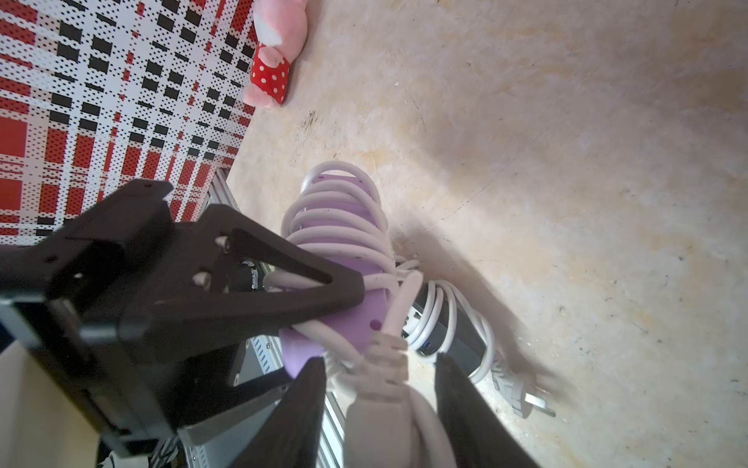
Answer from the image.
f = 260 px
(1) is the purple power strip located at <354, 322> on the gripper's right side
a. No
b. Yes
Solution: a
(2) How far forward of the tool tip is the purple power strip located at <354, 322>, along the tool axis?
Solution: 30 mm
